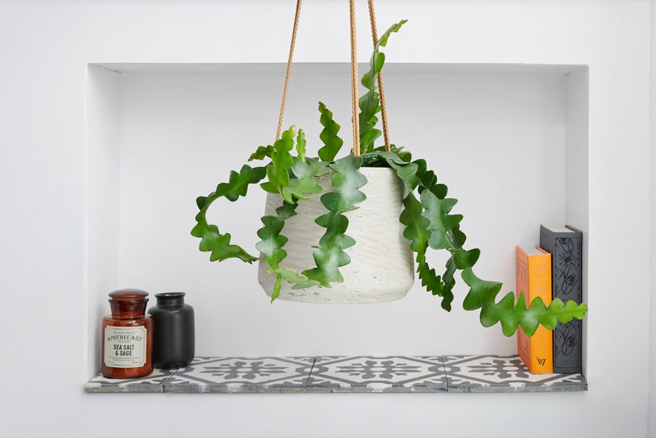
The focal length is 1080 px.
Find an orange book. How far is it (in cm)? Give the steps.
Position in the image: (533, 289)
Edge pixels: (532, 249), (538, 373)
Apparent size = sqrt((538 - 532)^2 + (373 - 249)^2) = 124 px
Physical size ≈ 18.4 cm
Distance = focal length * physical size / apparent size = 1080 * 18.4 / 124 = 160.3 cm
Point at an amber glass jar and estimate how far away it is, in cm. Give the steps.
Position in the image: (127, 336)
Edge pixels: (125, 378), (129, 289)
Apparent size = sqrt((129 - 125)^2 + (378 - 289)^2) = 89 px
Physical size ≈ 13.1 cm
Distance = focal length * physical size / apparent size = 1080 * 13.1 / 89 = 159.0 cm
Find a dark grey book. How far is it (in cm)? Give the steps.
Position in the image: (566, 292)
Edge pixels: (562, 228), (570, 372)
Apparent size = sqrt((570 - 562)^2 + (372 - 228)^2) = 144 px
Physical size ≈ 21.1 cm
Distance = focal length * physical size / apparent size = 1080 * 21.1 / 144 = 158.2 cm
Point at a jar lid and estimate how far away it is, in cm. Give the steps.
Position in the image: (128, 295)
Edge pixels: (109, 295), (147, 295)
Apparent size = 147 - 109 = 38 px
Physical size ≈ 5.6 cm
Distance = focal length * physical size / apparent size = 1080 * 5.6 / 38 = 159.2 cm
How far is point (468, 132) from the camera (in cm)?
170.4
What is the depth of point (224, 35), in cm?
154.8
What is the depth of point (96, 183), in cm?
161.7
